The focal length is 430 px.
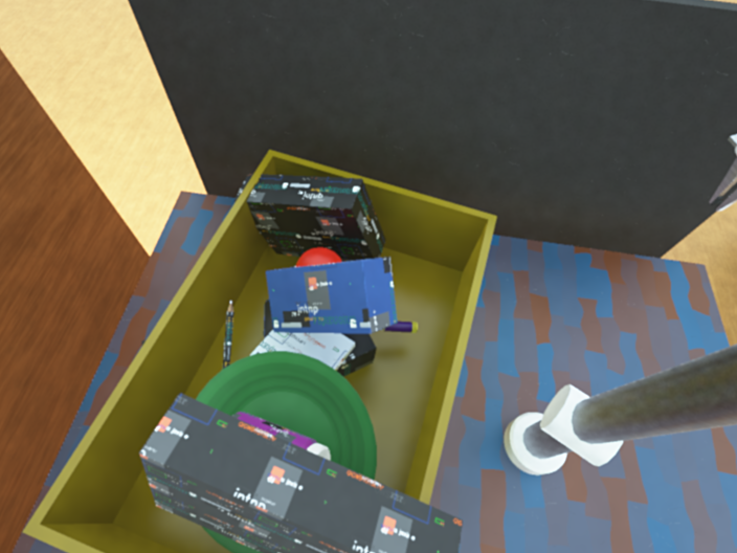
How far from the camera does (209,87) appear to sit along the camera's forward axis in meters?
0.782

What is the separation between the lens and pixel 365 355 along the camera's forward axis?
2.217 feet

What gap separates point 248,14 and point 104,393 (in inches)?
25.17

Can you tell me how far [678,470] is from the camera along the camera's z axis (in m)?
0.676

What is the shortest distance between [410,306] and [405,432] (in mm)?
222

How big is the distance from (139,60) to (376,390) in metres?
2.298

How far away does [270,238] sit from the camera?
0.778 m

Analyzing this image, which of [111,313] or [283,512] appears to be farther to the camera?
[111,313]

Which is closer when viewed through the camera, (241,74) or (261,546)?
(261,546)

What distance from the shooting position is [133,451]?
590mm

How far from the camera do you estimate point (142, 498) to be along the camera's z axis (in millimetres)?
612

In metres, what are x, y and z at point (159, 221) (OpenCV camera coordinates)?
(-0.832, -0.218, 1.695)

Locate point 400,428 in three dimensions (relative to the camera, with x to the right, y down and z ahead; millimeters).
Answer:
(51, 242, 680)

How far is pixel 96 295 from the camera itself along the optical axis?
988 mm

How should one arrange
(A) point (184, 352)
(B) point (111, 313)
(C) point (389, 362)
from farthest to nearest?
(B) point (111, 313), (C) point (389, 362), (A) point (184, 352)

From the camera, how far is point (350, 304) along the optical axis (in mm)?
520

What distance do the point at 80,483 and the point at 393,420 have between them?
0.421 meters
